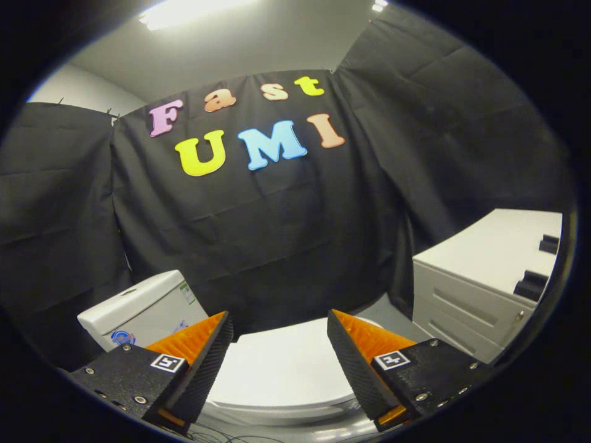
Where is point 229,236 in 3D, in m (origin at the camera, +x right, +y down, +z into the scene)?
(-0.340, 0.088, 1.007)

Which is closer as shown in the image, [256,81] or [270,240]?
[270,240]

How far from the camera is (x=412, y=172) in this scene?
88.8 centimetres

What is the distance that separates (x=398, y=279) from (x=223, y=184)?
3.847 ft

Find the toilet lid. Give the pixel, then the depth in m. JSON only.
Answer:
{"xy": [283, 369], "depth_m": 0.302}

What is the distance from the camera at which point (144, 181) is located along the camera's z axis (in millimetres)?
984

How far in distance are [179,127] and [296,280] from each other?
138.3 cm

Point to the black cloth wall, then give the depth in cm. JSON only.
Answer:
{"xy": [265, 234], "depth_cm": 102.8}

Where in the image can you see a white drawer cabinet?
[474, 289]

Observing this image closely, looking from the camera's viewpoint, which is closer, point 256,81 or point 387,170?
point 387,170

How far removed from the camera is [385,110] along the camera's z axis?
0.926 meters

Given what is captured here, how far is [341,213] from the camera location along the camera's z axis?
1100 millimetres

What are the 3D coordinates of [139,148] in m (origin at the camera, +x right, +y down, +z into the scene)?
(-1.069, -0.607, 1.005)

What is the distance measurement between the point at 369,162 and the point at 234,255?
98.4 cm

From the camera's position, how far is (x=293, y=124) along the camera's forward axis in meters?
1.151

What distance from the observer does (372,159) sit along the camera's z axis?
1103 mm

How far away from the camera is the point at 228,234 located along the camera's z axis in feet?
3.304

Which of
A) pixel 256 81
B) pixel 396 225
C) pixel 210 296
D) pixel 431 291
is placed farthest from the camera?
pixel 256 81

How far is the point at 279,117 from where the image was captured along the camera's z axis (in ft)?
3.786

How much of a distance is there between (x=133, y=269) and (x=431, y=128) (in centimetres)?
182.6
